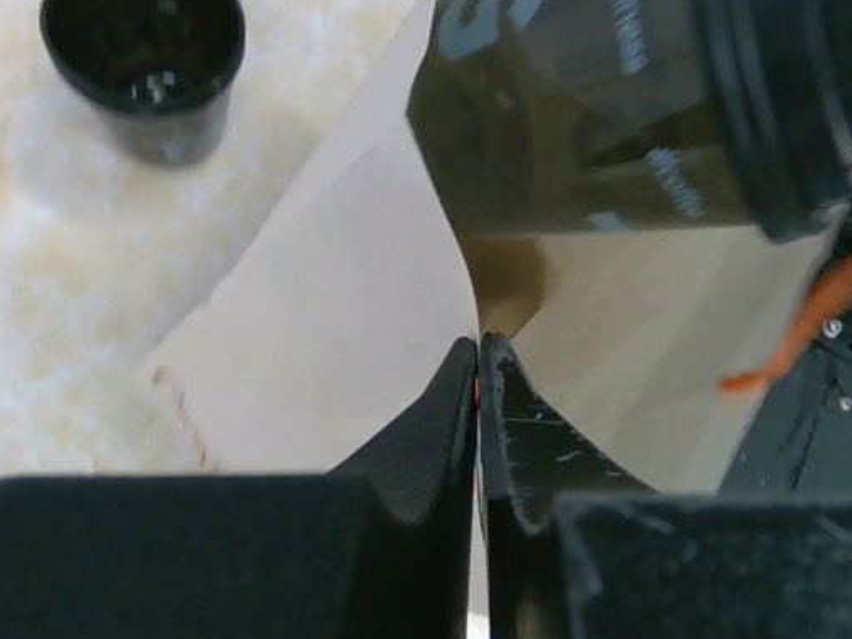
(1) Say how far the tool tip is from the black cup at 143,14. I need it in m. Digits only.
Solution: 0.333
